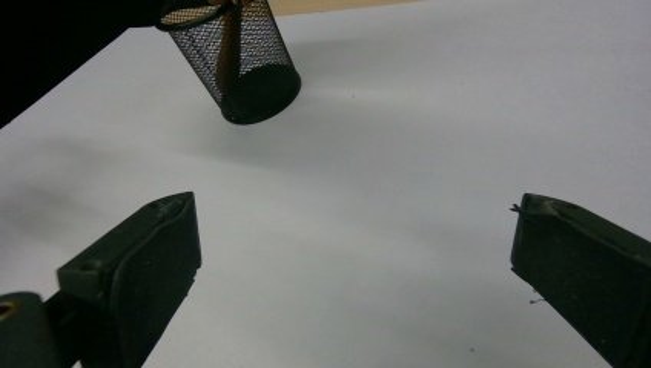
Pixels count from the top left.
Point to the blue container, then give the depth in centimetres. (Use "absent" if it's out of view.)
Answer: absent
Where along the depth axis is the spot at pixel x=251, y=295, counting from the camera?
Answer: approximately 19.5 cm
closer to camera: the cup or the spot at pixel x=605, y=338? (Use "absent" if it's out of view.)
Answer: the spot at pixel x=605, y=338
